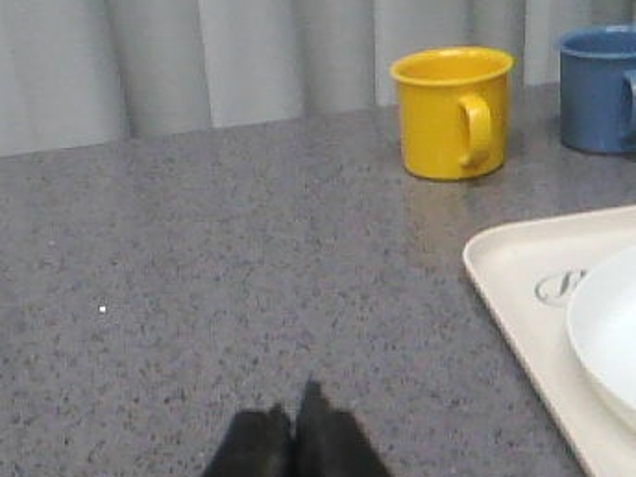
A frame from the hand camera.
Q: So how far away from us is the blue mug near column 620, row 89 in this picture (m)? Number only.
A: 0.565
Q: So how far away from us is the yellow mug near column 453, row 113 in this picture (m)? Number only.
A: 0.553
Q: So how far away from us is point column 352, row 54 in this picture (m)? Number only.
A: 0.731
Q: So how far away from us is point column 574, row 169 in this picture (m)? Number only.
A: 0.576
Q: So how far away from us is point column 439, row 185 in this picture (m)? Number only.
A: 0.573
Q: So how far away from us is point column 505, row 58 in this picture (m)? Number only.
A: 0.580
